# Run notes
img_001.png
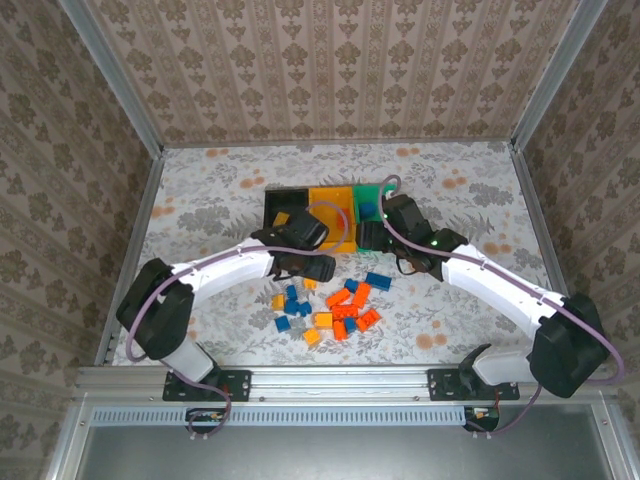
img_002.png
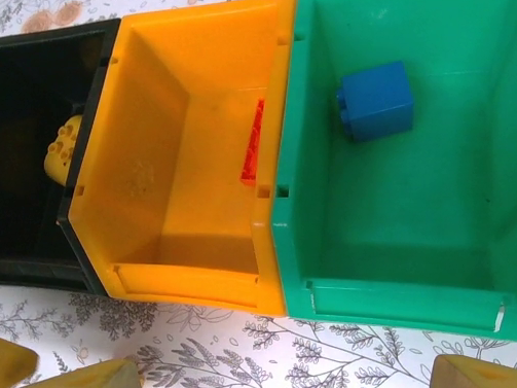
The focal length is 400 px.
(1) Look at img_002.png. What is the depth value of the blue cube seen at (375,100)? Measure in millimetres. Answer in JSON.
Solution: {"answer_mm": 240}
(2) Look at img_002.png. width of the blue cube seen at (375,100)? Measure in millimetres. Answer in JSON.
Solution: {"answer_mm": 43}
